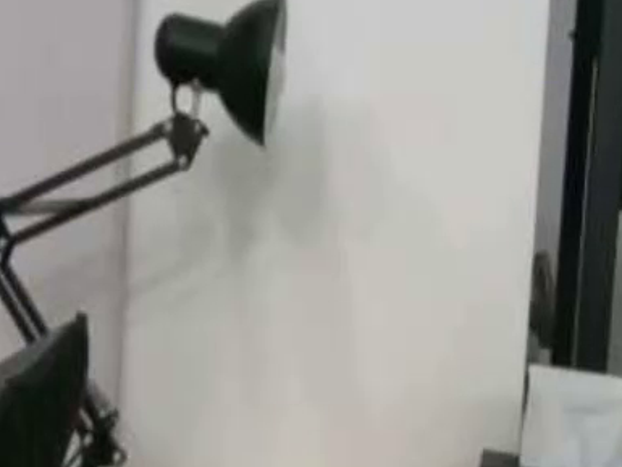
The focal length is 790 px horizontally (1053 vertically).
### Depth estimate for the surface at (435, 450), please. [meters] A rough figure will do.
0.95

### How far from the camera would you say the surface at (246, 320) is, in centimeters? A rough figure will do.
102

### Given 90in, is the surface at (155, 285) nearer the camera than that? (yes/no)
yes

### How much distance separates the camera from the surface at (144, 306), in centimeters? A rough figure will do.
106

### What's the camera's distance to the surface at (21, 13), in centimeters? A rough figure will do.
110

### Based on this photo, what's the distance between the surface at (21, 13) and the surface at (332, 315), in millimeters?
520

